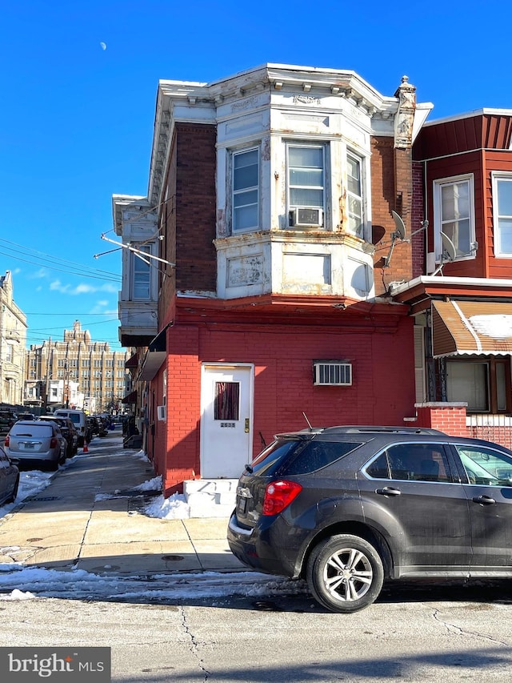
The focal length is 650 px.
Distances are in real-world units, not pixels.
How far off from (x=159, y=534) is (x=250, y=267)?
512 centimetres

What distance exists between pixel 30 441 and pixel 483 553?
16743 mm

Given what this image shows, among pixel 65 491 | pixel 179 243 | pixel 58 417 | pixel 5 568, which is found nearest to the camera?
pixel 5 568

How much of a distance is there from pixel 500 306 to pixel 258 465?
7227mm

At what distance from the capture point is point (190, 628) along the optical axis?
5.60 m

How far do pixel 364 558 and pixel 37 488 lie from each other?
1194cm

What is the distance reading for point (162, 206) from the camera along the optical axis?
16.9m

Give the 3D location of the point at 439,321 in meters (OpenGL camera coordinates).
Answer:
(3.27, 0.36, -11.58)

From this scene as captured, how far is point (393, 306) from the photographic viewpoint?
512 inches

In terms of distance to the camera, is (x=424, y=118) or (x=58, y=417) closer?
(x=424, y=118)

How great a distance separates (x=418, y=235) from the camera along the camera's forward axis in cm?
1405

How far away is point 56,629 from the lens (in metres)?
5.50

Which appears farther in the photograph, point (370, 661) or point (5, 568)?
point (5, 568)

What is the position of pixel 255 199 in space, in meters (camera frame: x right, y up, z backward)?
(-0.01, 2.75, -12.62)

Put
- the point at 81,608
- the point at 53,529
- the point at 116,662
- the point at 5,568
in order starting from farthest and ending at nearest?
1. the point at 53,529
2. the point at 5,568
3. the point at 81,608
4. the point at 116,662

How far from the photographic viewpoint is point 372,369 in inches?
514

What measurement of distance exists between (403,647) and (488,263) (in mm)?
9866

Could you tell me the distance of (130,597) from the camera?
263 inches

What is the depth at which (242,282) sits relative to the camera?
40.4 ft

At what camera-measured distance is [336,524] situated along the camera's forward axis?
6129 mm

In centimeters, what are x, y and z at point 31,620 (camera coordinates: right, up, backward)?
(-200, -249, -580)

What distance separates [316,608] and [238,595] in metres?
0.91

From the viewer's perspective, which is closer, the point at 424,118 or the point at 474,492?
the point at 474,492
